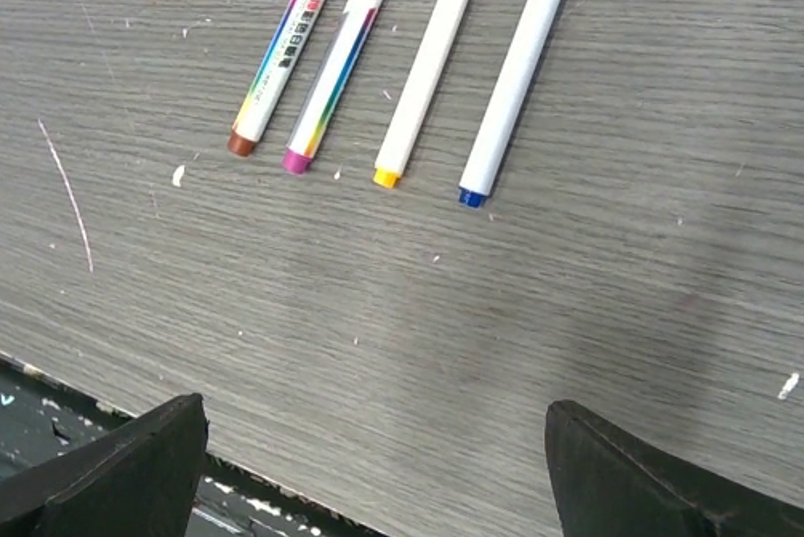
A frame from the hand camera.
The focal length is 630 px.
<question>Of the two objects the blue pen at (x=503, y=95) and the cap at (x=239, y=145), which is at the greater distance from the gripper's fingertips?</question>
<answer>the cap</answer>
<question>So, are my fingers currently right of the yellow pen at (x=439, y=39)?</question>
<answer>no</answer>
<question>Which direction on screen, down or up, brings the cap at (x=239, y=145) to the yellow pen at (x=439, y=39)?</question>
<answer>up</answer>
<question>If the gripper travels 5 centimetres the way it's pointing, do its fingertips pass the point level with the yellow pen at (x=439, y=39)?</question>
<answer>no</answer>
